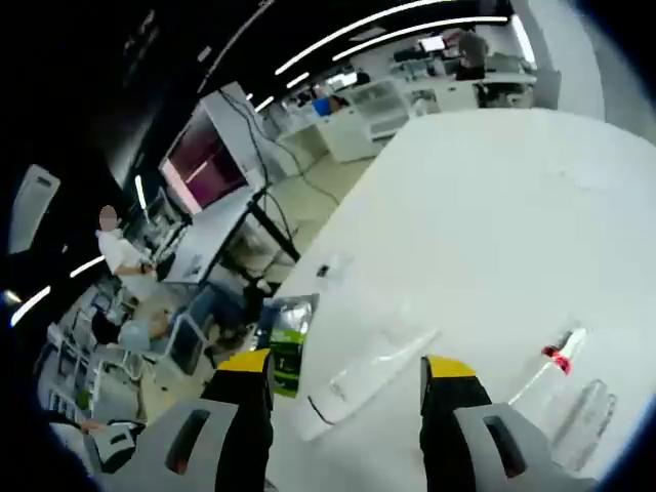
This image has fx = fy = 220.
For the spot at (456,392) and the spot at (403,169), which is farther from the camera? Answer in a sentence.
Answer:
The spot at (403,169) is further.
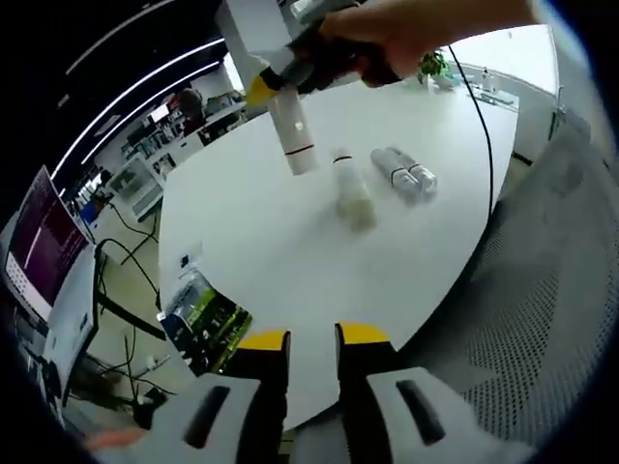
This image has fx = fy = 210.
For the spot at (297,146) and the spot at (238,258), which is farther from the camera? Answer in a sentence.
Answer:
The spot at (238,258) is further.
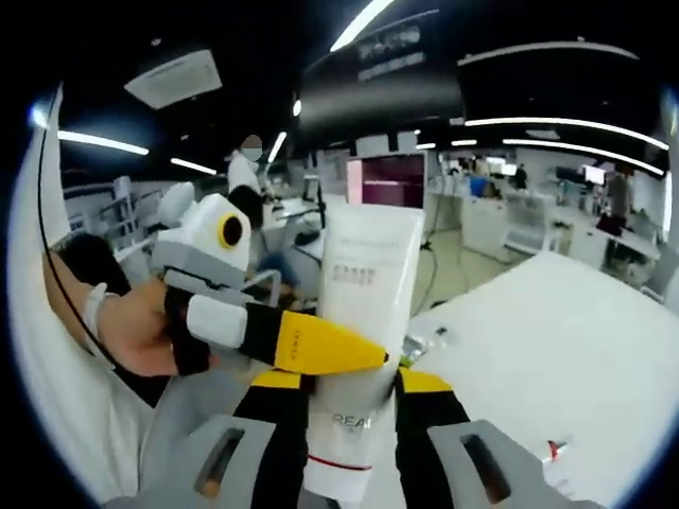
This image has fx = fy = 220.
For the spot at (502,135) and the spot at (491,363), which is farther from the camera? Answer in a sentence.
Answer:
The spot at (502,135) is further.
